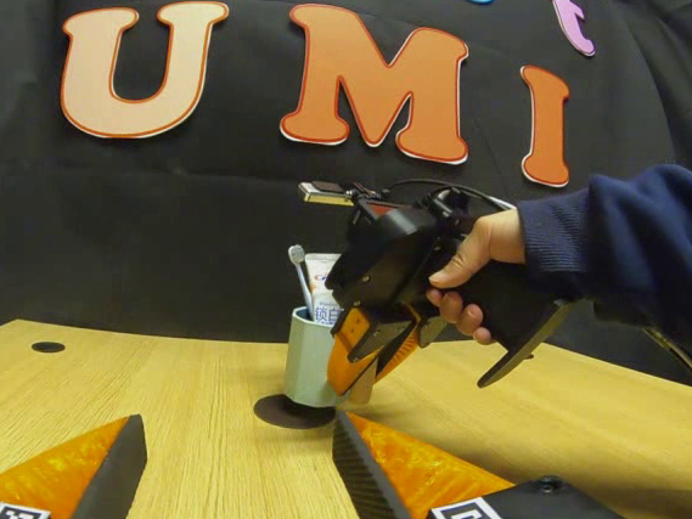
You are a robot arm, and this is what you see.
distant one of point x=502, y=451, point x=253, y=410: Point x=253, y=410
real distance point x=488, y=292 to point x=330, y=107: 0.512 metres
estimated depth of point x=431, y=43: 0.670 metres
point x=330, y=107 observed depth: 0.641 metres
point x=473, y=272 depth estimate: 0.269 metres
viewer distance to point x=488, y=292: 0.266 metres
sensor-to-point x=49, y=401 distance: 0.326 metres
